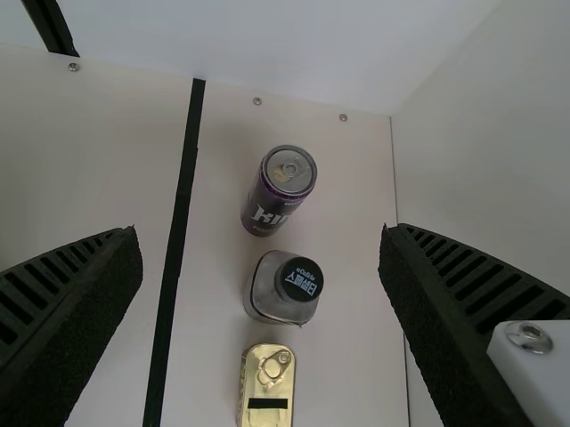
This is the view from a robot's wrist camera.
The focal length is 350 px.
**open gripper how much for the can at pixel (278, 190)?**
5.2 centimetres

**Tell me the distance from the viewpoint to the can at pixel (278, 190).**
33.2 centimetres

